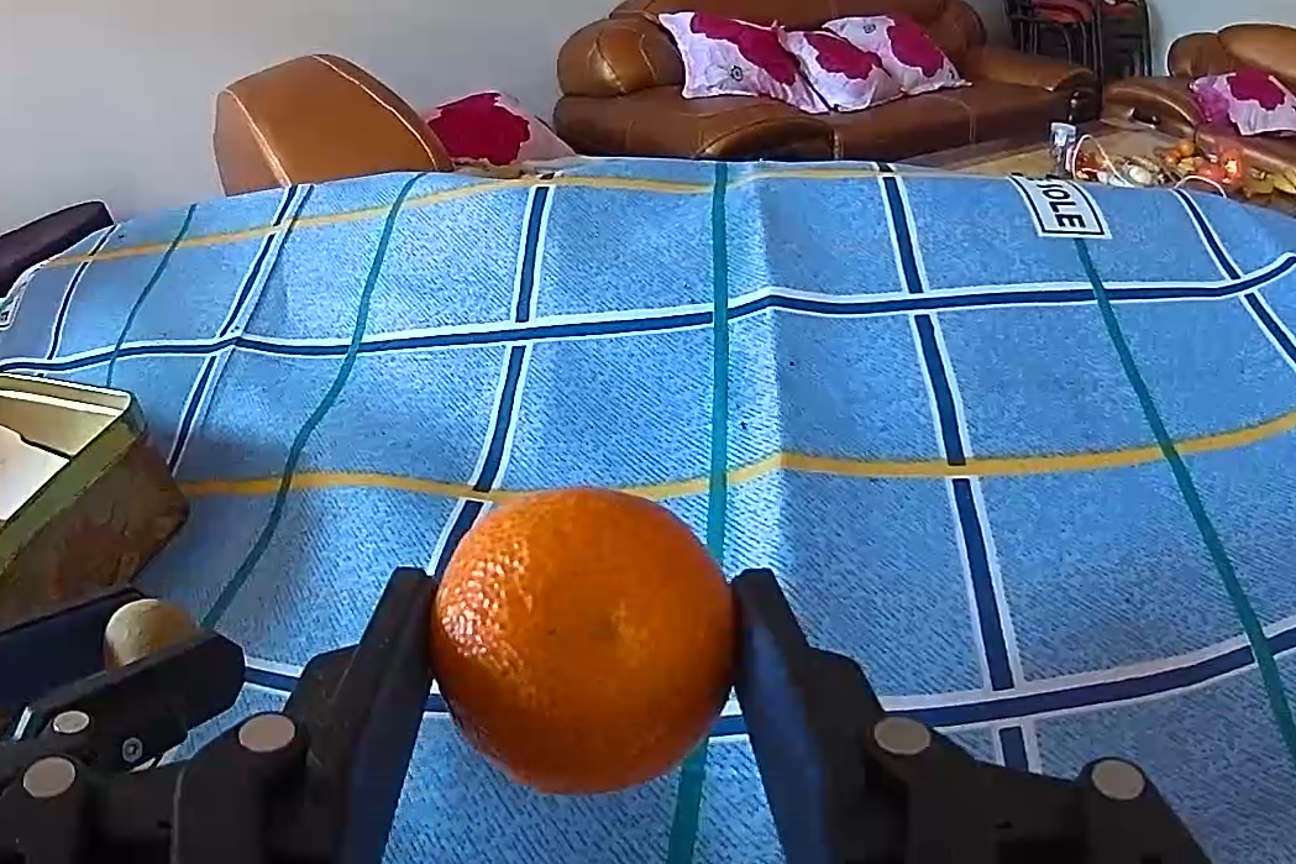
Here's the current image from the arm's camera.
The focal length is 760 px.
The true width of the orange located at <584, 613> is 43 mm.
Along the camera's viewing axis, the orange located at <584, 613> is 98 mm out.
